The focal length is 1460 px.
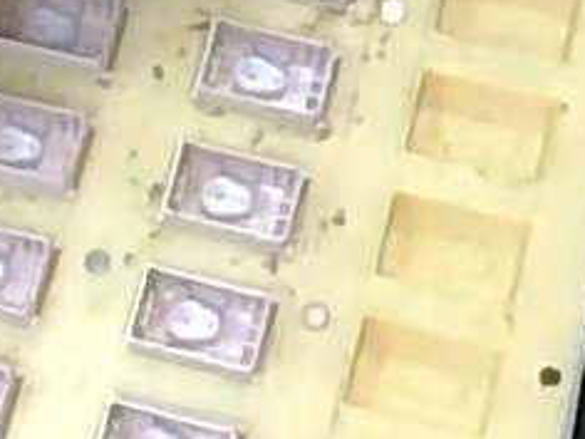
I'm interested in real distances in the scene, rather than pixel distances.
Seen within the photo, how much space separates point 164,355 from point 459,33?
111mm

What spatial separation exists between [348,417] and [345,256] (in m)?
0.039

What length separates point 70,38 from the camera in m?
0.371

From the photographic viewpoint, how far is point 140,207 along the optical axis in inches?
14.04

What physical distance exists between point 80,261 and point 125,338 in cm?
2.2

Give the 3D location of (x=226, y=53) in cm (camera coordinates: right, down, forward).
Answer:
(-1.7, -4.2, 36.6)

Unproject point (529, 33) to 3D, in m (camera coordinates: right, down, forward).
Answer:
(0.061, -0.048, 0.376)

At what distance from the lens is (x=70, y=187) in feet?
1.173

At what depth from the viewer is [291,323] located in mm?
351

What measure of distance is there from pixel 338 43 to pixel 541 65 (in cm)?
5.1

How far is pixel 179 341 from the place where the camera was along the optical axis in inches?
13.94

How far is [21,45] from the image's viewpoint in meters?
0.360

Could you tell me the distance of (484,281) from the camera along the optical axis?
0.363 m

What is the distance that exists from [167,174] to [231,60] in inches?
1.33

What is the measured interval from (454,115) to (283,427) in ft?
0.296

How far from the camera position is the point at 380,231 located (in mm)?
357

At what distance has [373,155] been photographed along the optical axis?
36.0cm

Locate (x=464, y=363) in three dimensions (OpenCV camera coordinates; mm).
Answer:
(42, 35, 359)
